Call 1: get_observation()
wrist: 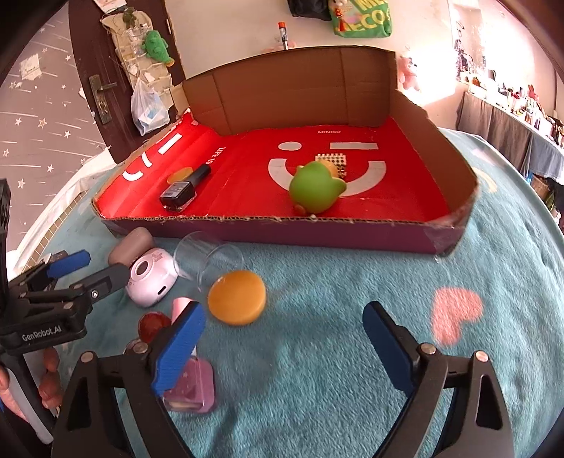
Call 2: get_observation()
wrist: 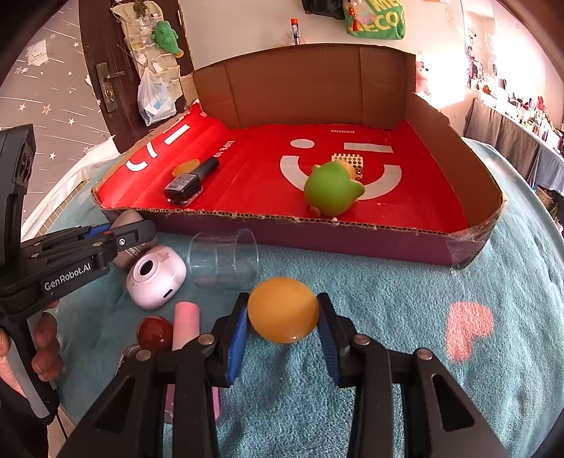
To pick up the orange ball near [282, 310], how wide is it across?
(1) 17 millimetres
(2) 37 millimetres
(2)
